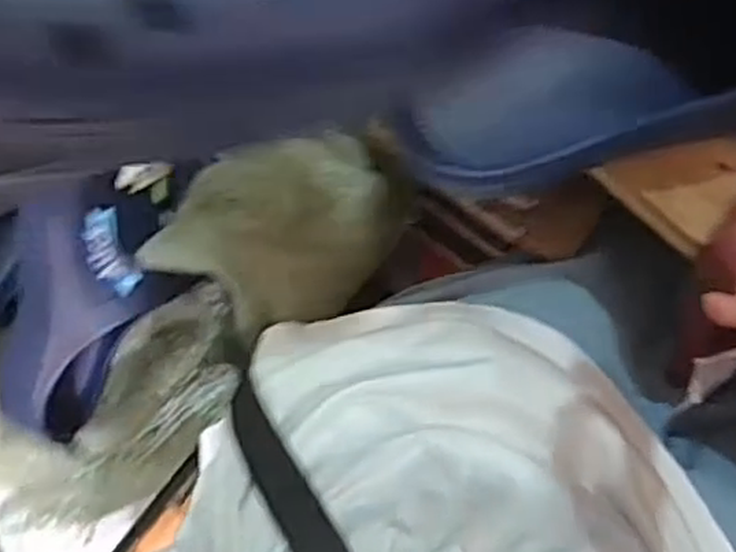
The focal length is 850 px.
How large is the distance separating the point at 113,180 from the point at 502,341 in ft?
1.075

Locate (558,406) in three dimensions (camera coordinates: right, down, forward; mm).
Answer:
(113, 77, 494)

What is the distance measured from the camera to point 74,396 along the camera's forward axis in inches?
29.42

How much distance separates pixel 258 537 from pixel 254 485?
3.1cm

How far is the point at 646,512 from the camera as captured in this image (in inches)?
19.48

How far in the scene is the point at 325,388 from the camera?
1.622 ft

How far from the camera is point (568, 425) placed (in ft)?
1.624

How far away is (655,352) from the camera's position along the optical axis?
55.1 cm

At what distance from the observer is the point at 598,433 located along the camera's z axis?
1.624 ft

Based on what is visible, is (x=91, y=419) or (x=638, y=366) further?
(x=91, y=419)

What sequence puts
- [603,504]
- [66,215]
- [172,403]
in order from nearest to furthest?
[603,504]
[66,215]
[172,403]

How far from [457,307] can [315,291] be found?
10.0 cm

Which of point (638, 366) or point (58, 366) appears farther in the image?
point (58, 366)

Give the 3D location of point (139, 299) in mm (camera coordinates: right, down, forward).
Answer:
(-177, 19, 688)

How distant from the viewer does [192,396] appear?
0.717 meters

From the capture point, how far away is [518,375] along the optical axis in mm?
502

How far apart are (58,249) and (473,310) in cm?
31.7

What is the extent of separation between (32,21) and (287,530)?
27.3 centimetres

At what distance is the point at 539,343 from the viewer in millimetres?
534

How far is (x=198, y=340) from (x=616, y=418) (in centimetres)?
40.3

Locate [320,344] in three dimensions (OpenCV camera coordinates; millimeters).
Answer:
(-29, 44, 546)

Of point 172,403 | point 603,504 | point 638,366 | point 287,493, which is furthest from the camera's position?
point 172,403
